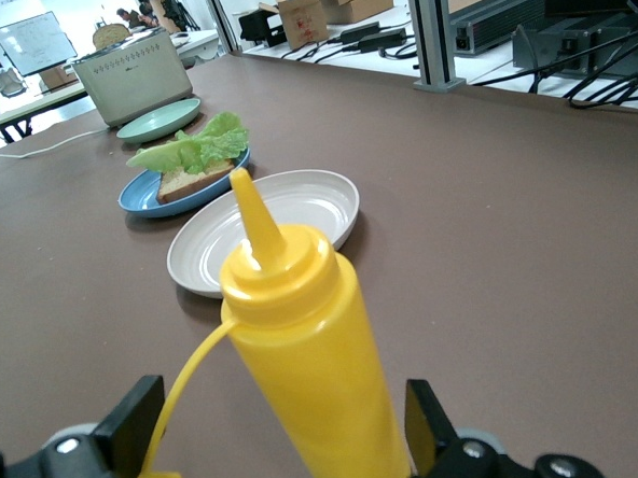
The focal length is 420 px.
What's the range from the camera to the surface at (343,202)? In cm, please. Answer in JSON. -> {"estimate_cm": 42.0}
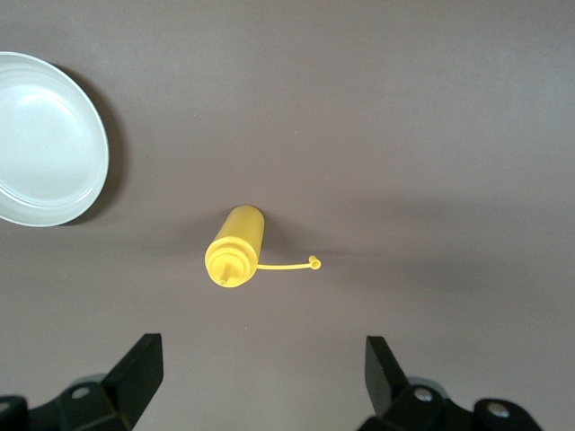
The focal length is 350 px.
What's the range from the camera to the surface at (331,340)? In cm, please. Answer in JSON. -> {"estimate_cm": 48.9}
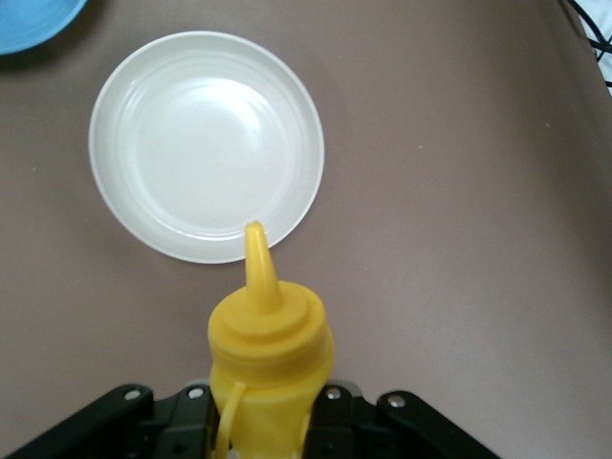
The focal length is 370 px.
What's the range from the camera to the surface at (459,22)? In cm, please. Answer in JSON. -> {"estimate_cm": 36.7}
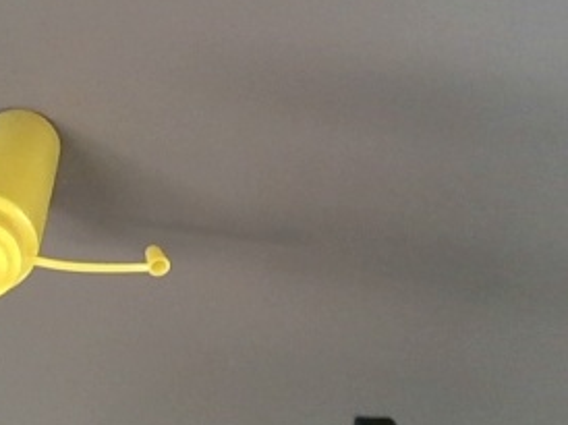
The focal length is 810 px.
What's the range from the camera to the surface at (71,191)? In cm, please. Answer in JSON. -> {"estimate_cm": 46.8}
